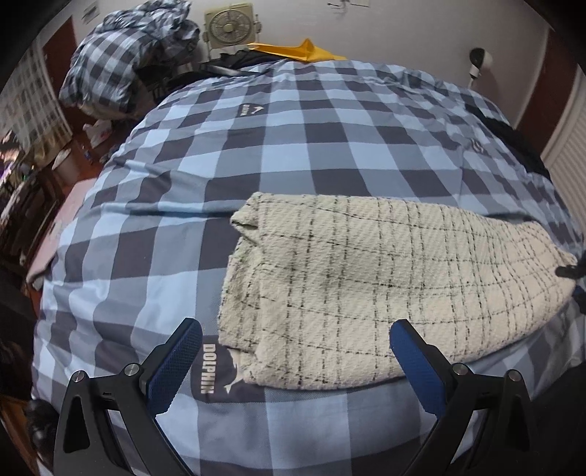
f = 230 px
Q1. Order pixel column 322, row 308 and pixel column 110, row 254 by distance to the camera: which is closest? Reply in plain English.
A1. That's pixel column 322, row 308.

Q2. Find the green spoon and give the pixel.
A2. This image doesn't seem to have a green spoon in it.

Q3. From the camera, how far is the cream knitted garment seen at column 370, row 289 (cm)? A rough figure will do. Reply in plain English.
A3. I'd estimate 21 centimetres.

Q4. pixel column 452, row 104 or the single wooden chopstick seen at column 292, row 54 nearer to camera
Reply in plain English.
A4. No single wooden chopstick in view, so I can't say.

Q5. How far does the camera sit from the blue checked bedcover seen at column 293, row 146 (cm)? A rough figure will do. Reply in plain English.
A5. Somewhere near 37 centimetres.

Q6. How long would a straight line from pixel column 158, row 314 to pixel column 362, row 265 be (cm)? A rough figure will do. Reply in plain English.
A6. roughly 23 centimetres

